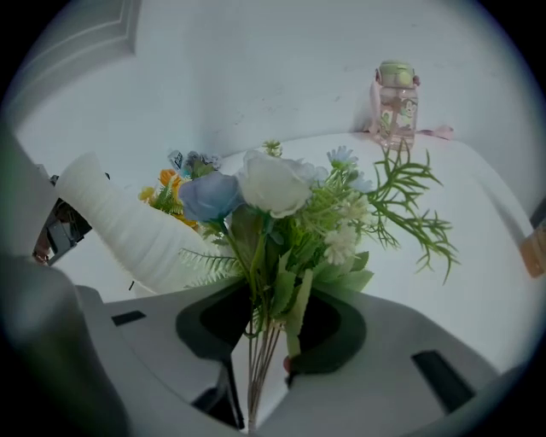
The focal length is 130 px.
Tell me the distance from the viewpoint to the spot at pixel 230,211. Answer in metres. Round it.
0.09 metres

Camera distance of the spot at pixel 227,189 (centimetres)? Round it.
8 centimetres

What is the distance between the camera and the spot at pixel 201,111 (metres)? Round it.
0.42 metres

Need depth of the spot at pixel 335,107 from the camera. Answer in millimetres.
288 millimetres

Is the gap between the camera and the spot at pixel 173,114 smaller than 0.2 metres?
nope

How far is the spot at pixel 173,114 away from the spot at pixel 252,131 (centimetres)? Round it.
47 centimetres

